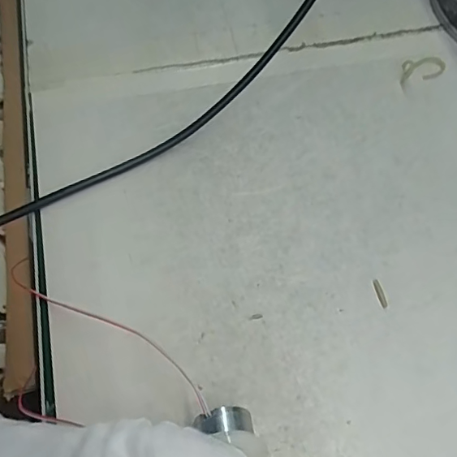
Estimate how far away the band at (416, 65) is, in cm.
29.9
